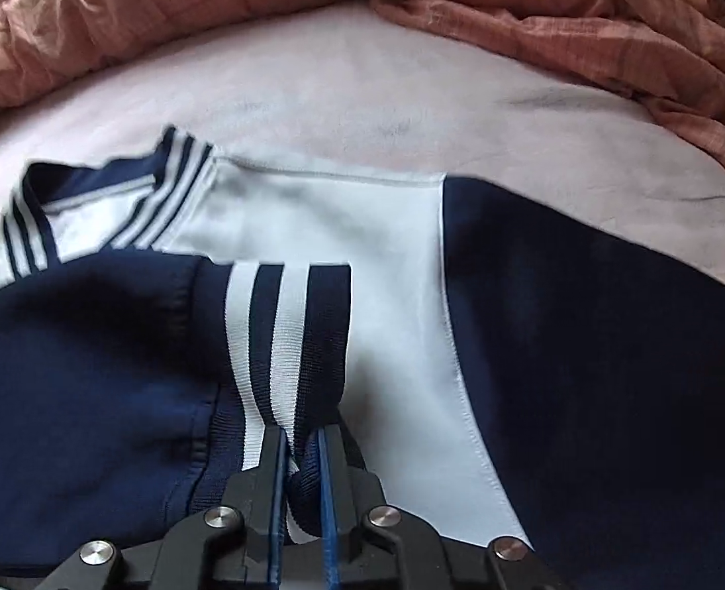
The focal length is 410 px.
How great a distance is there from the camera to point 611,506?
4.82 inches

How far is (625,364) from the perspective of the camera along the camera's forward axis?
15.5cm

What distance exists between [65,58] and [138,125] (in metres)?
0.30

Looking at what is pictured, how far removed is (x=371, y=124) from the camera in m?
0.27

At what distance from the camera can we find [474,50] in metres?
0.36

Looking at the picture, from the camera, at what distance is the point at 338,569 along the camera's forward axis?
66mm

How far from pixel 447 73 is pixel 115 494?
386mm

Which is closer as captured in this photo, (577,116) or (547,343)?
(547,343)

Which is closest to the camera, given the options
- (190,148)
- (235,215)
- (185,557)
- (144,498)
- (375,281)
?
(185,557)

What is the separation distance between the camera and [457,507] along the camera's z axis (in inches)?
5.14

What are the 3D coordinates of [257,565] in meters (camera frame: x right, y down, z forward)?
(-0.019, 0.052, 0.064)

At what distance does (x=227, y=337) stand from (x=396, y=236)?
0.320 ft

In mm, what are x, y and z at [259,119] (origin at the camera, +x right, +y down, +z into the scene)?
(-74, -137, 287)

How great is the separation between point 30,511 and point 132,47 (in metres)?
0.58

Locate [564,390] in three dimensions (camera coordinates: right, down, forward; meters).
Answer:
(0.085, 0.037, 0.151)

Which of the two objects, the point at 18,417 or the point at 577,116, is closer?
the point at 18,417

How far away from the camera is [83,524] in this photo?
4.31 inches

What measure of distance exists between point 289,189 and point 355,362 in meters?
0.11

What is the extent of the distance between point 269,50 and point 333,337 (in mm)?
392

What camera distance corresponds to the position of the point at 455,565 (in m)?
0.07

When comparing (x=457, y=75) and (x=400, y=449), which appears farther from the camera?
(x=457, y=75)

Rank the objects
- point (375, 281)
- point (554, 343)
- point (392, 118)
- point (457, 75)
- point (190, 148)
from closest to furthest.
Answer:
point (554, 343) < point (375, 281) < point (190, 148) < point (392, 118) < point (457, 75)

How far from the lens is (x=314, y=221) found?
209 mm
